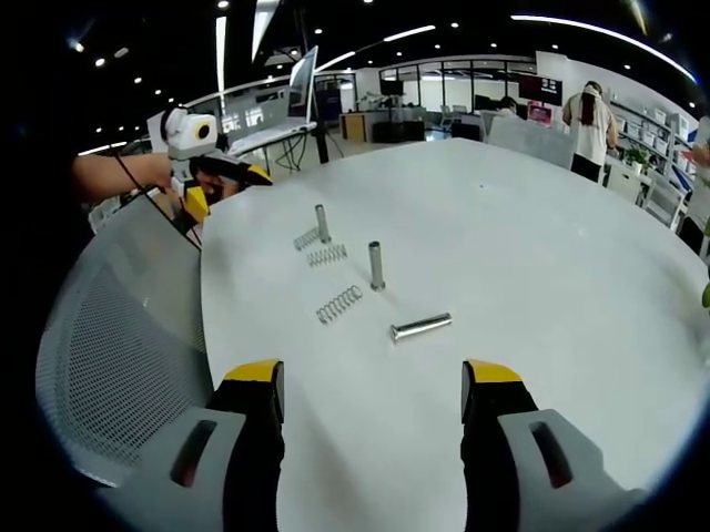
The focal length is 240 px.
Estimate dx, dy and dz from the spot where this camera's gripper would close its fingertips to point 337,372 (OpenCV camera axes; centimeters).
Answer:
(-2.8, 3.4, 5.9)

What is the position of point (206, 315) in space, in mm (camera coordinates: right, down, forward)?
(-205, 69, 247)

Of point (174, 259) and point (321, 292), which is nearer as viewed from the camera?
point (321, 292)

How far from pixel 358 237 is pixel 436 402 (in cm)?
25.1

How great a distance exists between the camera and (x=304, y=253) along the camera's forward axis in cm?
33.1

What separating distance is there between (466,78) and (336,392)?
6087 mm

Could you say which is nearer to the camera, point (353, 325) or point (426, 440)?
point (426, 440)

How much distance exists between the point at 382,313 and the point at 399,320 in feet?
0.067

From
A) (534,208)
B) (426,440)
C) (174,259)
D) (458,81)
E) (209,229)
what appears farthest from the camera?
(458,81)

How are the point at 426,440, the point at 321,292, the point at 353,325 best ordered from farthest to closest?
the point at 321,292
the point at 353,325
the point at 426,440

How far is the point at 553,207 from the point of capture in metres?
0.385

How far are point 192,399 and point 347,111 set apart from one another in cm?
590.2

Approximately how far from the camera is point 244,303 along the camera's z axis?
260mm

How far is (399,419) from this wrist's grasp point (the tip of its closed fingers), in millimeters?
64

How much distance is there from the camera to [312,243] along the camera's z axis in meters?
0.350

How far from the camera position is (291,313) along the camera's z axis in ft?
0.797

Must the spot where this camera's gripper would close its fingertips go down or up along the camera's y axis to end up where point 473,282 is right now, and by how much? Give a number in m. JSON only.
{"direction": "up", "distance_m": 0.038}

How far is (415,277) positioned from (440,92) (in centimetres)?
596.9

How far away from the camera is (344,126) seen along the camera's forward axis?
15.207 ft

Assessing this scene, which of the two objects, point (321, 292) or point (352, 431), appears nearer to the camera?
point (352, 431)

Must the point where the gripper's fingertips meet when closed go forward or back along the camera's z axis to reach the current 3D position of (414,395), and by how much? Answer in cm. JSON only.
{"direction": "forward", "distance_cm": 3.6}

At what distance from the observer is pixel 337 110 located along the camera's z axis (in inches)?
188.04

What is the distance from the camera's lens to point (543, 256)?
27.0 cm

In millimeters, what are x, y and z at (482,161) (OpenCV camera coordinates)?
(380, -329, 656)

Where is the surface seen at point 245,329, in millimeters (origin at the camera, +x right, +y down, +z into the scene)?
(-133, 76, 228)

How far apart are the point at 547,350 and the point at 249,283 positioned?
1.181ft

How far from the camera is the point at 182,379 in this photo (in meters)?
0.170
